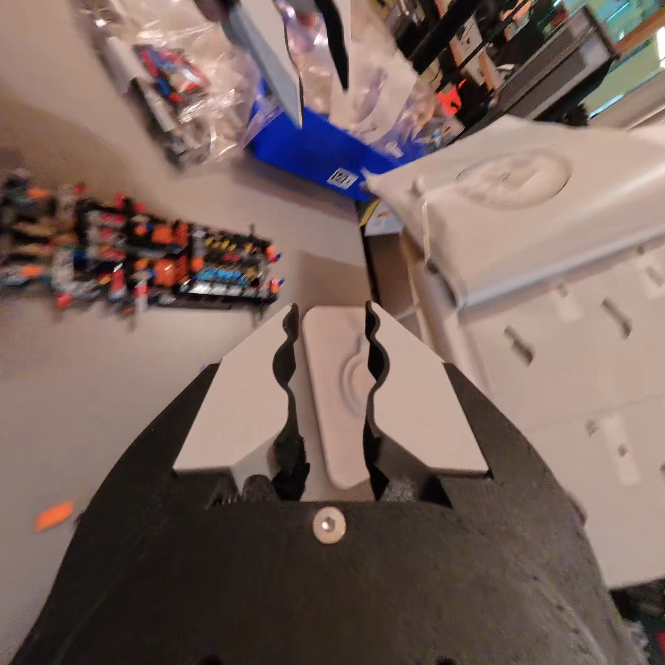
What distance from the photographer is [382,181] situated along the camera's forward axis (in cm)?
30.3

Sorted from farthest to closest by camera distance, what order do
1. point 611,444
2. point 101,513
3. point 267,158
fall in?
point 267,158, point 611,444, point 101,513

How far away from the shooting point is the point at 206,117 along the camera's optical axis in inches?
12.83

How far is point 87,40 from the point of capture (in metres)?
0.290

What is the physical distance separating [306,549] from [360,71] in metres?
0.503

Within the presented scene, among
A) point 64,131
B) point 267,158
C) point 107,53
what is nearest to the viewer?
point 64,131

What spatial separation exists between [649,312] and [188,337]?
0.395 meters

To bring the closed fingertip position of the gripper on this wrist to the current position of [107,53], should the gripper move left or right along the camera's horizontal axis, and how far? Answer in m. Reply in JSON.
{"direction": "left", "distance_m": 0.231}

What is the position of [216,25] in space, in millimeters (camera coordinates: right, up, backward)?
(-148, 393, -357)

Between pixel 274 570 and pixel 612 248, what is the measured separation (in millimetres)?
303

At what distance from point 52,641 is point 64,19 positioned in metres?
0.492

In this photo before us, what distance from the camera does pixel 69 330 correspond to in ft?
0.729

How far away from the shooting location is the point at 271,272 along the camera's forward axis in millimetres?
353

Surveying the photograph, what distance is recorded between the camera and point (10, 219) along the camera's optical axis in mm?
204

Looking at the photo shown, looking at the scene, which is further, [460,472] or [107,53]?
[107,53]

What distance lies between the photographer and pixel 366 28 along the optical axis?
0.363 metres

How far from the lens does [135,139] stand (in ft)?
0.963

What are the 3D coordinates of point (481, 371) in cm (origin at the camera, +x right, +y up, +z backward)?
(12.3, -3.2, -23.0)

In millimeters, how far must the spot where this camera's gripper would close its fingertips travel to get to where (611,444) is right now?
247

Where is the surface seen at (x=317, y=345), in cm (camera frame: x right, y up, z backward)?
(-1.9, -1.6, -36.2)

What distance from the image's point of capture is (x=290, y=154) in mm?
384

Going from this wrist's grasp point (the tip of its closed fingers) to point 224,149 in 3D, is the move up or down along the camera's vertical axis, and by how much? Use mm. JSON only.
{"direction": "up", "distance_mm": 212}

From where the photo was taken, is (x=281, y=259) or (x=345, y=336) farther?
(x=345, y=336)

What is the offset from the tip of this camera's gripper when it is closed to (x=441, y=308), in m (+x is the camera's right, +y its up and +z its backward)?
(0.090, 0.005, -0.080)

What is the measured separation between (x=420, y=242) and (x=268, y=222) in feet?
0.711

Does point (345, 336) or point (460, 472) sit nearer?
point (460, 472)

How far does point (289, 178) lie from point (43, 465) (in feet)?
1.355
